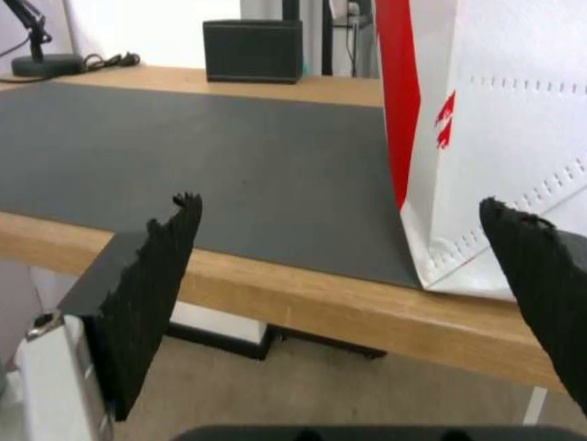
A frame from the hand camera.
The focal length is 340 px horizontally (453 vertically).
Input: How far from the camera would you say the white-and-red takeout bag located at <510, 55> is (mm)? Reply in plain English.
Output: The white-and-red takeout bag located at <510, 55> appears at a camera distance of 163 mm.
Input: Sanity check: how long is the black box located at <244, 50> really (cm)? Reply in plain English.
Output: From one end to the other, the black box located at <244, 50> is roughly 21.0 cm.
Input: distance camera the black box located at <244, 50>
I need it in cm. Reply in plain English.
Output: The estimated depth of the black box located at <244, 50> from the camera is 71.8 cm.
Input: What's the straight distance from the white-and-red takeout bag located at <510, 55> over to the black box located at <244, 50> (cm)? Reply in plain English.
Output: The vector from the white-and-red takeout bag located at <510, 55> to the black box located at <244, 50> has a length of 63.9 cm.
